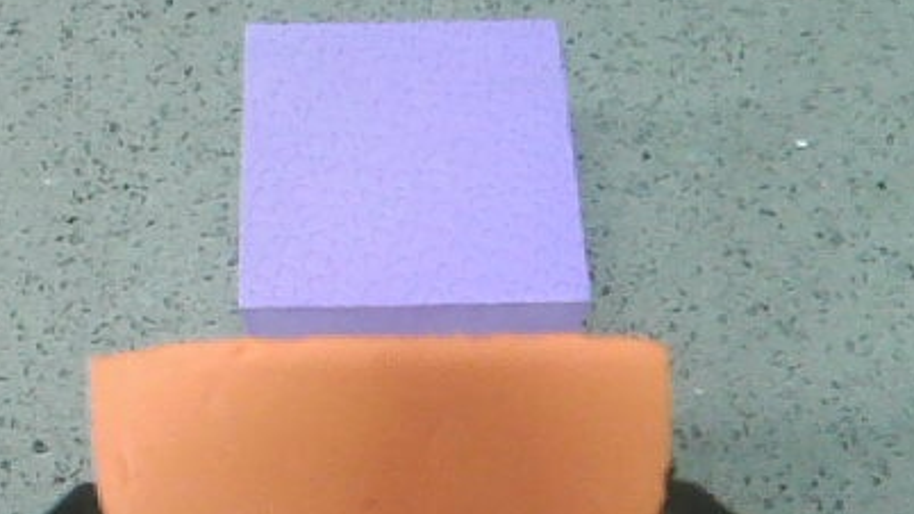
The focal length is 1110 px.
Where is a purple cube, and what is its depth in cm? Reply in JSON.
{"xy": [410, 189], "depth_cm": 19.8}
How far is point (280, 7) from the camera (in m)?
0.293
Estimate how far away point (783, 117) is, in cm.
27.8
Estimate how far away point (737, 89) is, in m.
0.281
